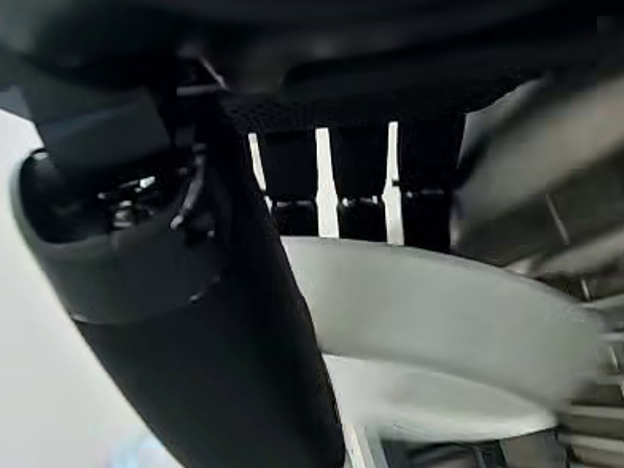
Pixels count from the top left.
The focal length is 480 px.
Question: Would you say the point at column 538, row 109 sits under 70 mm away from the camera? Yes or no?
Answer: No.

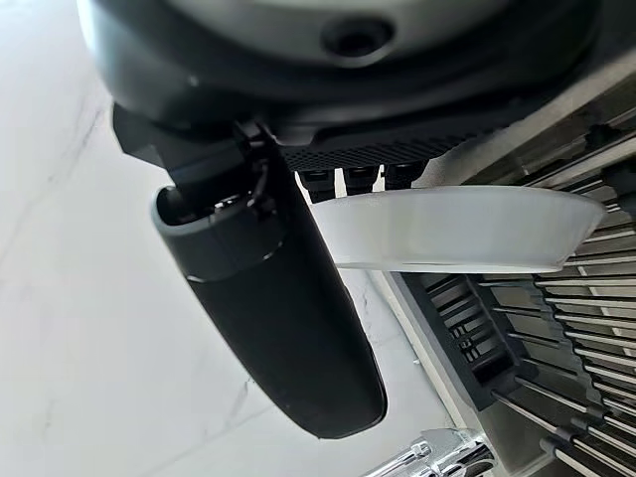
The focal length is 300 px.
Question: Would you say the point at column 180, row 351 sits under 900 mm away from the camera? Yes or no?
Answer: Yes.

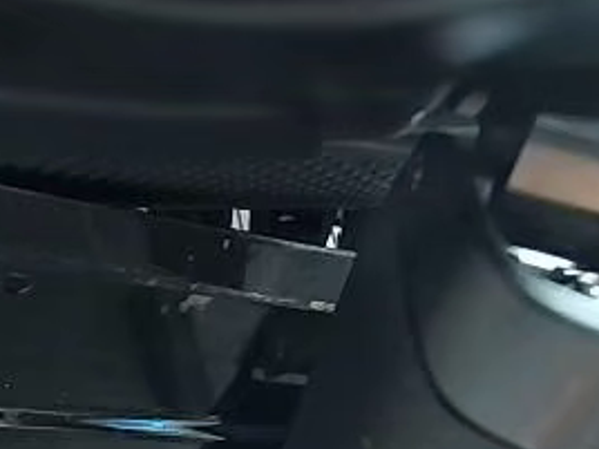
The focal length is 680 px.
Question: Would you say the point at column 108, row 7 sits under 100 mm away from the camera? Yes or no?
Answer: Yes.

